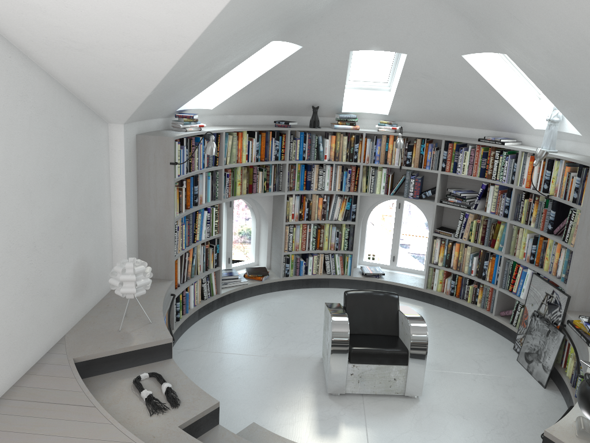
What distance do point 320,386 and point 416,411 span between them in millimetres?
844

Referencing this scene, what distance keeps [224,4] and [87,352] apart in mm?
2552

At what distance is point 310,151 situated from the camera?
622cm

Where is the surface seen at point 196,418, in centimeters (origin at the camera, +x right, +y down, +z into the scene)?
(-62, 135, 324)

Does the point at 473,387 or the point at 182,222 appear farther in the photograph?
the point at 182,222

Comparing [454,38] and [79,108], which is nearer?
[79,108]

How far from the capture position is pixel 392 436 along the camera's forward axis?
3922 millimetres

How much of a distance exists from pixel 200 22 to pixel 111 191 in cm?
234

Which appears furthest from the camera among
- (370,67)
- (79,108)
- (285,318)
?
(370,67)

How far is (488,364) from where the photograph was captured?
5036 mm

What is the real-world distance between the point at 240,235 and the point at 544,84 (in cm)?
2337

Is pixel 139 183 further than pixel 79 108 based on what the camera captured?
Yes

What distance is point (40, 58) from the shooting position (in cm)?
309

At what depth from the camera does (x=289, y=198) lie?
6.24 metres

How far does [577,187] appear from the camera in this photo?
15.2ft

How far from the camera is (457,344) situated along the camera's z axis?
5.39 meters

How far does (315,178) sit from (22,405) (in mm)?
4116

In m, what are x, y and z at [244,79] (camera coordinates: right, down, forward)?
(-0.52, -1.30, 5.25)

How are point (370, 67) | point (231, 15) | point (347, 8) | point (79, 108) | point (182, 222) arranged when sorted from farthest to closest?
point (370, 67)
point (182, 222)
point (347, 8)
point (79, 108)
point (231, 15)

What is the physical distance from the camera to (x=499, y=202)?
5.61 metres

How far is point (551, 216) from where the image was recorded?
499 centimetres

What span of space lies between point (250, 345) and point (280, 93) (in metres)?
2.74

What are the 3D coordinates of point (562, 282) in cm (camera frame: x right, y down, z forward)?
(252, 72, 480)
